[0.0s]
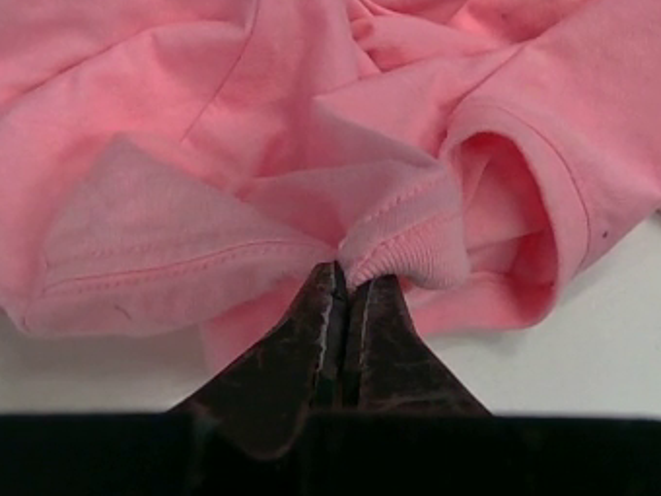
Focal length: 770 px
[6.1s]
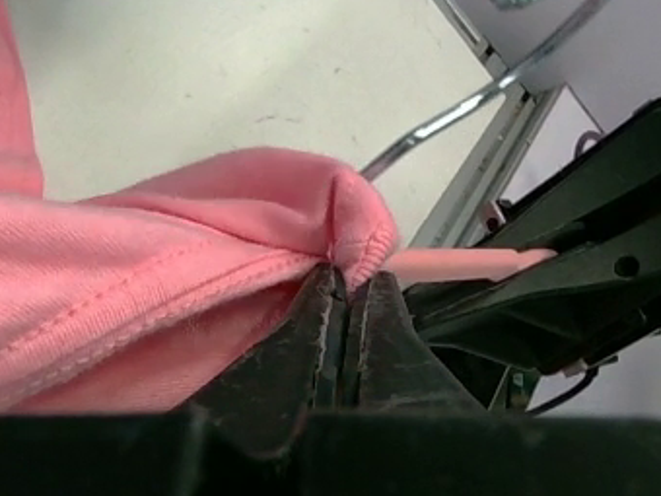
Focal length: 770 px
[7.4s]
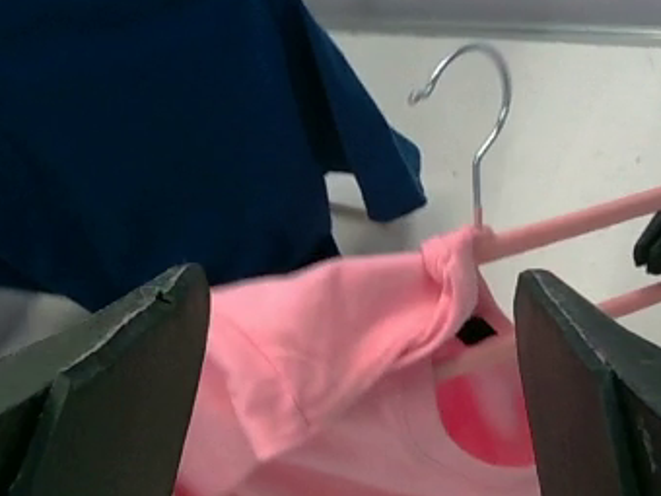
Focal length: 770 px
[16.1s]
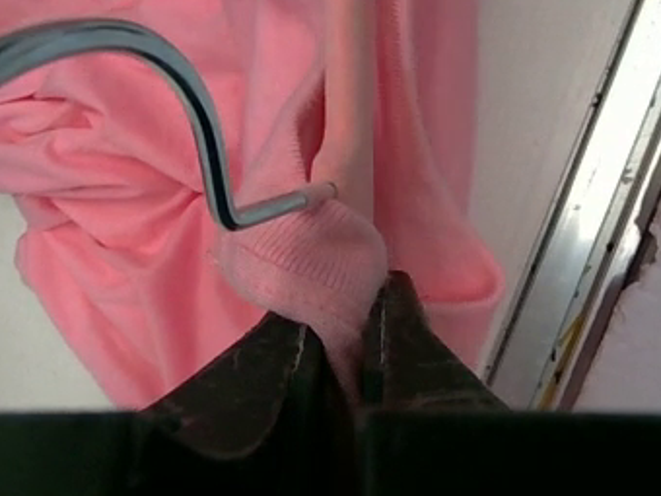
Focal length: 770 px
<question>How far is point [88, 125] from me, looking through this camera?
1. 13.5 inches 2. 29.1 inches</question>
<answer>1.</answer>
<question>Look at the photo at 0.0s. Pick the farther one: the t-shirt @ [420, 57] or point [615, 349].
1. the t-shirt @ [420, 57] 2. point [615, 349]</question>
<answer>2.</answer>
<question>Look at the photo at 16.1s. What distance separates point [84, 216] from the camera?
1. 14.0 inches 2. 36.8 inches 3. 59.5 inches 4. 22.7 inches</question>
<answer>1.</answer>
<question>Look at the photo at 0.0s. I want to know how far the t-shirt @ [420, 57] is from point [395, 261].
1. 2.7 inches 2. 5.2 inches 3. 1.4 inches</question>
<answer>2.</answer>
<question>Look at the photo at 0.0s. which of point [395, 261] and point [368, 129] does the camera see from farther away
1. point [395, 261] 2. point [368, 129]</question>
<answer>2.</answer>
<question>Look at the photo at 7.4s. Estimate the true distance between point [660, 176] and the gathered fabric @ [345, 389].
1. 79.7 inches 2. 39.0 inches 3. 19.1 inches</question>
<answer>3.</answer>
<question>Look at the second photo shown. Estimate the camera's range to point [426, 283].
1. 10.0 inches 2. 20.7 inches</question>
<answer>1.</answer>
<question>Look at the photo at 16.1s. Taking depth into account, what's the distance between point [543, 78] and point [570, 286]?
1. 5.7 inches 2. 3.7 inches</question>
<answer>2.</answer>
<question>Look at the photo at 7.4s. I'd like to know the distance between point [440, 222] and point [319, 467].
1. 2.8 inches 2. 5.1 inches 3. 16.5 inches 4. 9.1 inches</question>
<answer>3.</answer>
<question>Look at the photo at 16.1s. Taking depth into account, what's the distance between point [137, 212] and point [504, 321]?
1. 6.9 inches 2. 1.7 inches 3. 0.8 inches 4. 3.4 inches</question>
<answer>1.</answer>
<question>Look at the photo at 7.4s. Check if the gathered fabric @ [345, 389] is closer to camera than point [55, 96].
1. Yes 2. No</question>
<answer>1.</answer>
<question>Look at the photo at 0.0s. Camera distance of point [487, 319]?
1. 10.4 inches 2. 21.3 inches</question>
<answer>1.</answer>
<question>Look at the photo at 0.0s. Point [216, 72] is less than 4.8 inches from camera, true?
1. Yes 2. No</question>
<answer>2.</answer>
